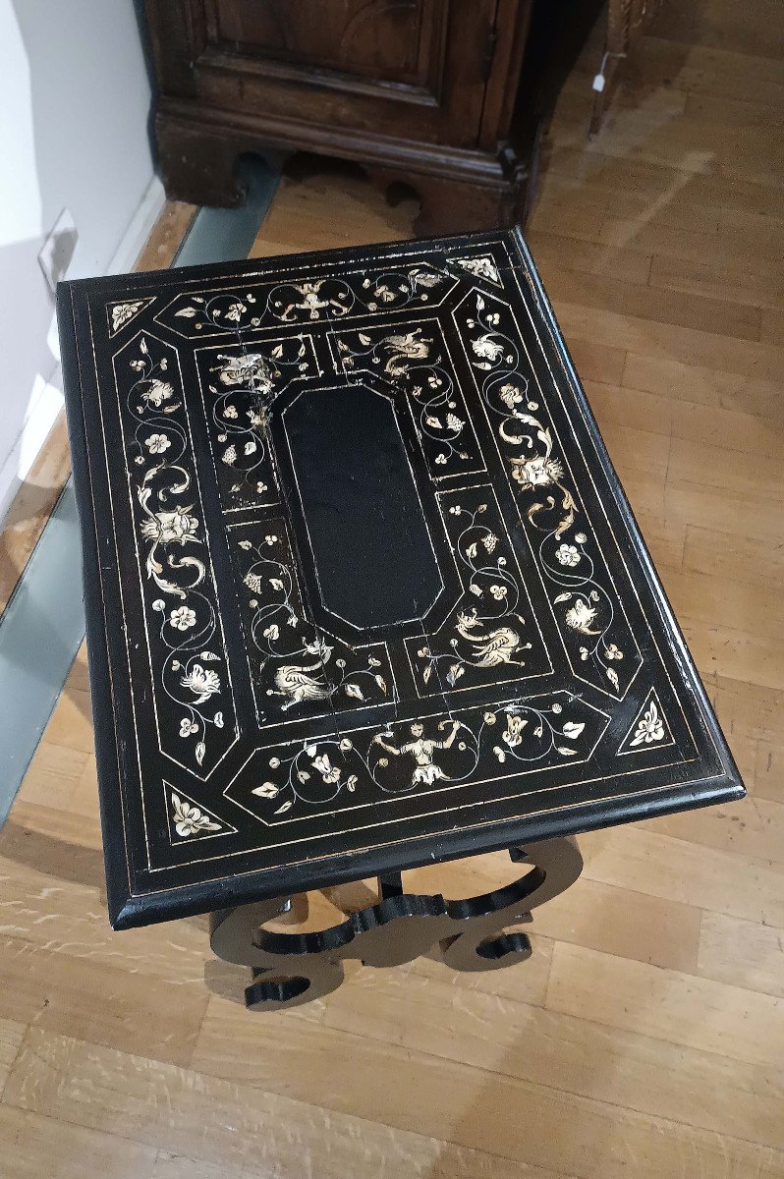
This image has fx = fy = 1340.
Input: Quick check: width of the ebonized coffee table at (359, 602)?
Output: ~1.8 ft
